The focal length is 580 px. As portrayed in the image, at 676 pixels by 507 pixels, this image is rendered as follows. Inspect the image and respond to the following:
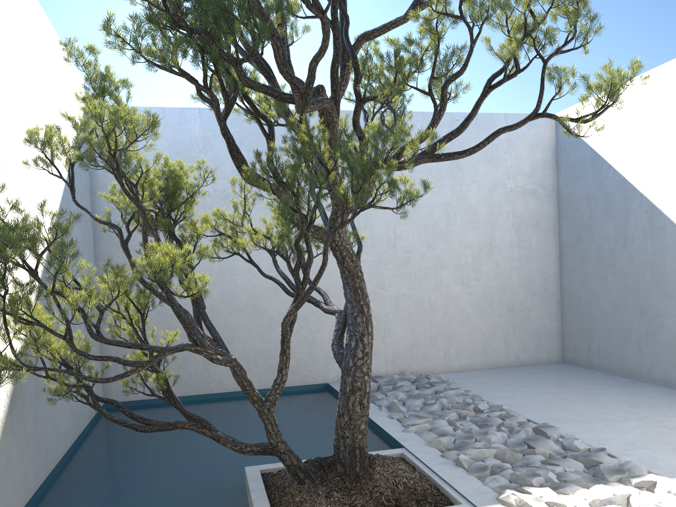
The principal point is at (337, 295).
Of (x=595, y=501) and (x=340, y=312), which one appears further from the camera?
(x=340, y=312)

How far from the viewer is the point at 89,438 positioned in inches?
175

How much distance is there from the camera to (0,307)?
169 centimetres

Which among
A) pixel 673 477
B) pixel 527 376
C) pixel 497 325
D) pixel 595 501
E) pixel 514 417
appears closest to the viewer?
pixel 595 501

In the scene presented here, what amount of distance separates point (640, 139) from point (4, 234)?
525 centimetres

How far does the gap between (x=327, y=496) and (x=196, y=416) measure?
0.76 metres

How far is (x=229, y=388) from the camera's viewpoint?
573 centimetres

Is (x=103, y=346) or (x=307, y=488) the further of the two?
(x=103, y=346)

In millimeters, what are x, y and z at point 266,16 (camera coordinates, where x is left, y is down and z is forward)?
(231, -901, 1885)

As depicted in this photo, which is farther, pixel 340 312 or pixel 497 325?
pixel 497 325

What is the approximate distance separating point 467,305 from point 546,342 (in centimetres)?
105

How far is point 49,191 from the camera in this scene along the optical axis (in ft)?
12.7

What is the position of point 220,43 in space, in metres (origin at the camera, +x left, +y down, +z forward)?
(0.41, -0.89, 2.07)

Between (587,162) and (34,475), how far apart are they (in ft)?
18.2

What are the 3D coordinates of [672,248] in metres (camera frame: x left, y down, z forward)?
(-2.84, -0.40, 4.95)

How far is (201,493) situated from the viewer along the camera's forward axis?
319cm

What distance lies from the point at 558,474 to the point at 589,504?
0.38 m

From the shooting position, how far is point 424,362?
243 inches

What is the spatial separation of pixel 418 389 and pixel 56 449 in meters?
3.12

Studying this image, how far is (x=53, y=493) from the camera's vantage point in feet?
10.8

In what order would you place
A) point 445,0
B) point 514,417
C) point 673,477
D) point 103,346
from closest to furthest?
1. point 445,0
2. point 673,477
3. point 514,417
4. point 103,346

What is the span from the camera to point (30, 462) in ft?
10.3

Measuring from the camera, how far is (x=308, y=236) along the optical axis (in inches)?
95.6
